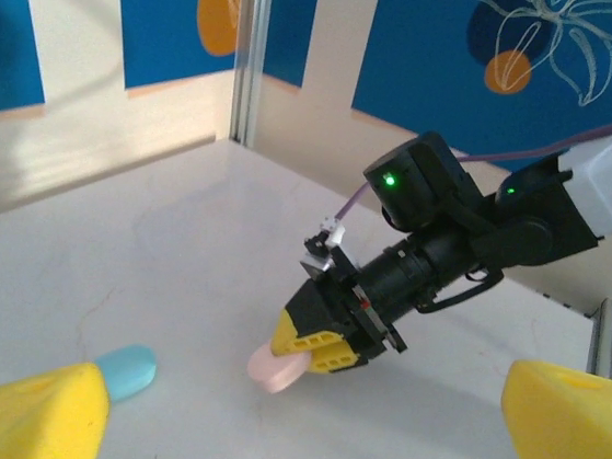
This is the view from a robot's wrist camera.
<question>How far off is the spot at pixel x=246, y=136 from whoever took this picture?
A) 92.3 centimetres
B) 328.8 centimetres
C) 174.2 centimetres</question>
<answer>A</answer>
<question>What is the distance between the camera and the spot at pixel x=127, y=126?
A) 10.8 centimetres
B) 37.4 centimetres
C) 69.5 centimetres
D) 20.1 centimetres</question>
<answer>C</answer>
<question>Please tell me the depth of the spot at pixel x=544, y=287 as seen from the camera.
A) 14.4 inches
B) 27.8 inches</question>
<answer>B</answer>
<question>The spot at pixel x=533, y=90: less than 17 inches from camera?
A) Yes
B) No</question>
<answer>B</answer>
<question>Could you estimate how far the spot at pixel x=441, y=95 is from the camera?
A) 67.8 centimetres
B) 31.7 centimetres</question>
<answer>A</answer>
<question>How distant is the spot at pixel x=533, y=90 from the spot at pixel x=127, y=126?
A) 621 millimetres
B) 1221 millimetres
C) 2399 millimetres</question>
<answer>A</answer>
